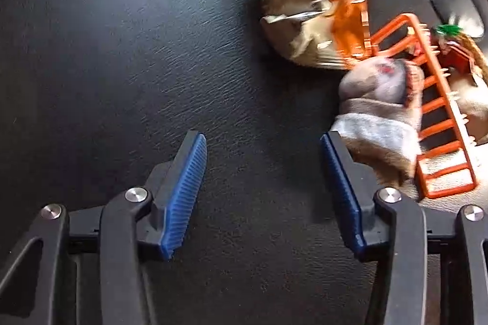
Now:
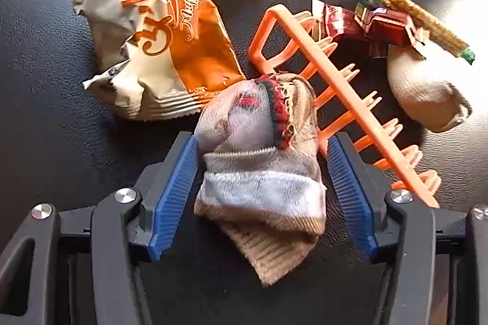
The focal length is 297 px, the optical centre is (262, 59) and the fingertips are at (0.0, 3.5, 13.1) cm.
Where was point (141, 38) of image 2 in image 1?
[329, 1]
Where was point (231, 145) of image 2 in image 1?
[375, 95]
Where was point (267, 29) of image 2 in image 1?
[393, 27]
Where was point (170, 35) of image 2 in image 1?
[338, 7]
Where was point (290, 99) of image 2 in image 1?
[416, 76]
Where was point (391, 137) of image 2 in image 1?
[461, 124]
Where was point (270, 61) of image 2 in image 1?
[381, 53]
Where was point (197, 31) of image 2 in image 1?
[350, 11]
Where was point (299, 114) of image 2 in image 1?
[418, 87]
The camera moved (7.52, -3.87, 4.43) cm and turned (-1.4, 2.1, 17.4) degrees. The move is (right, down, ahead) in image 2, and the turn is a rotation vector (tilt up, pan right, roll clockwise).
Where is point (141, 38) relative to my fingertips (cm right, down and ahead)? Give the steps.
In image 1: (329, 1)
Lens distortion: small
With the camera's turn undone = (329, 1) rotated by (1.4, -2.1, -17.4) degrees = (297, -22)
Shift in x = 297 - 141 = 156 px
Pixels from centre = 297 - 262 = 35 px
Depth = (focal length × move right - pixels from centre × move ahead) / shift = (297 × 7.52 - 35 × 4.43) / 156 = (2233.44 - 155.05) / 156 = 2078.39 / 156 = 13.3 cm
Right of the camera ≈ -5.8 cm
Down from the camera ≈ -1.0 cm
Offset = (right, down, depth) - fingertips = (-5.8, -1.0, 13.3) - (0.0, 3.5, 13.1) = (-5.8, -4.5, 0.2) cm
Is that point where the fingertips would close? no
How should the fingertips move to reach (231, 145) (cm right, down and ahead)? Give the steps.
In image 1: (375, 95)
Lens distortion: small
With the camera's turn undone = (375, 95) rotated by (1.4, -2.1, -17.4) degrees = (367, 54)
Shift in x = 367 - 231 = 136 px
Pixels from centre = 367 - 262 = 105 px
Depth = (focal length × move right - pixels from centre × move ahead) / shift = (297 × 7.52 - 105 × 4.43) / 136 = (2233.44 - 465.15) / 136 = 1768.29 / 136 = 13.0 cm
Right of the camera ≈ -1.4 cm
Down from the camera ≈ 3.9 cm
Offset = (right, down, depth) - fingertips = (-1.4, 3.9, 13.0) - (0.0, 3.5, 13.1) = (-1.4, 0.4, -0.1) cm
Is that point where the fingertips would close? yes
